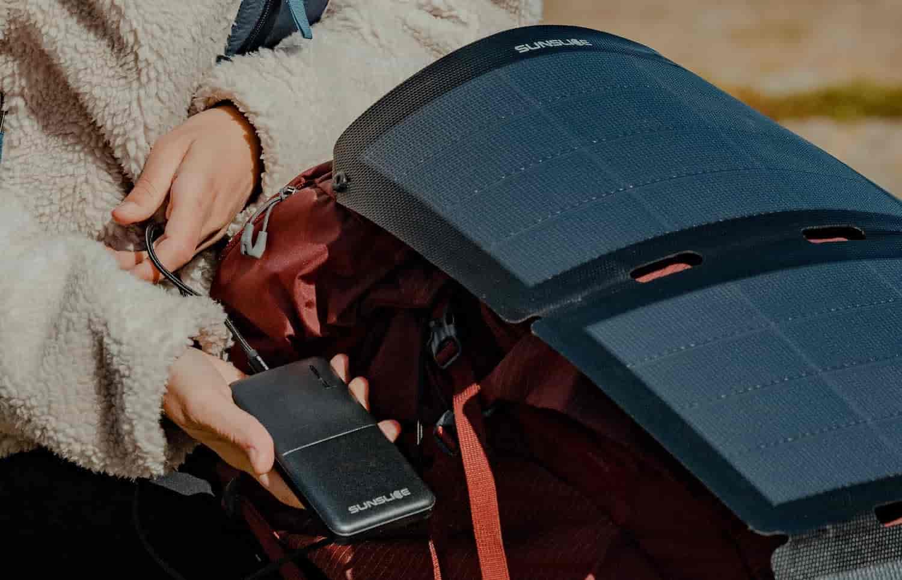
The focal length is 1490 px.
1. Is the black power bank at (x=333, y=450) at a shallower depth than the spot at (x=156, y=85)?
yep
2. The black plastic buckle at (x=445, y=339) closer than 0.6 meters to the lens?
nope
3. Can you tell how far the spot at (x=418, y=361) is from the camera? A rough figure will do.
The camera sees the spot at (x=418, y=361) at a depth of 97 centimeters.
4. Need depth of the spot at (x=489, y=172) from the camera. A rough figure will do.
From where the picture was taken, the spot at (x=489, y=172) is about 94 centimeters away.
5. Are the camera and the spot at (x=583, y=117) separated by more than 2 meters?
nope
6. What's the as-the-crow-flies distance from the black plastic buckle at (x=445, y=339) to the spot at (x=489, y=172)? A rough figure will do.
The actual distance between the black plastic buckle at (x=445, y=339) and the spot at (x=489, y=172) is close to 11 centimeters.
